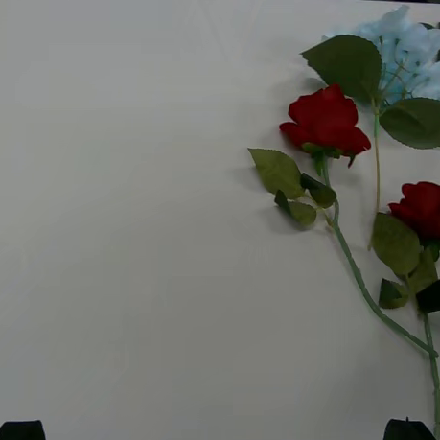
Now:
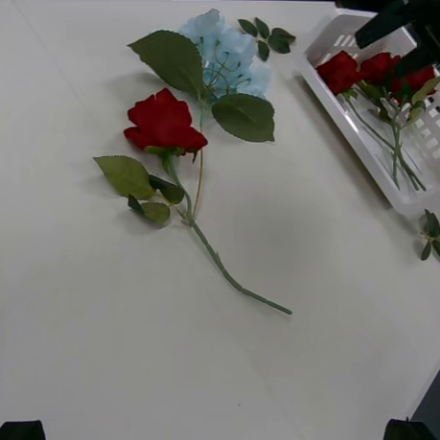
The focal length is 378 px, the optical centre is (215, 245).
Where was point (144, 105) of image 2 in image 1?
[308, 100]
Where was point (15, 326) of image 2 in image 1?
[149, 298]
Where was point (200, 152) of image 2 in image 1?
[359, 157]
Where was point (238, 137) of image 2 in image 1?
[401, 148]
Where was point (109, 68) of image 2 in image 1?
[276, 64]
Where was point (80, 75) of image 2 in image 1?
[246, 68]
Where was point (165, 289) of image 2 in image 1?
[298, 296]
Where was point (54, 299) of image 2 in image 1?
[188, 280]
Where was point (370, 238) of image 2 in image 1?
out of view
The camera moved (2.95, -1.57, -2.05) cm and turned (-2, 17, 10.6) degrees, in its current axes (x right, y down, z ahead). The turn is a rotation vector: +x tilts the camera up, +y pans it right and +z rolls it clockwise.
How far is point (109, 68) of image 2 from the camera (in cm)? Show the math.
Same point in image 1: (276, 64)
Lens distortion: small
Without the rotation = (276, 64) rotated by (2, -17, -10.6) degrees = (127, 48)
Parallax in y = 48 - 68 = -20 px
Pixels from centre = 48 - 245 = -197 px
Depth = (focal length * move down - pixels from centre * move ahead) / parallax = (378 * (-1.57) - (-197) * (-2.05)) / (-20) = (-593.46 - 403.85) / (-20) = -997.31 / (-20) = 49.9 cm
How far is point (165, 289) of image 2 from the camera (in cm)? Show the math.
Same point in image 1: (298, 296)
Lens distortion: small
Without the rotation = (298, 296) rotated by (2, -17, -10.6) degrees = (192, 276)
Parallax in x = 192 - 165 = 27 px
Pixels from centre = 192 - 215 = -23 px
Depth = (focal length * move right - pixels from centre * move ahead) / parallax = (378 * 2.95 - (-23) * (-2.05)) / 27 = (1115.1 - 47.15) / 27 = 1067.95 / 27 = 39.6 cm
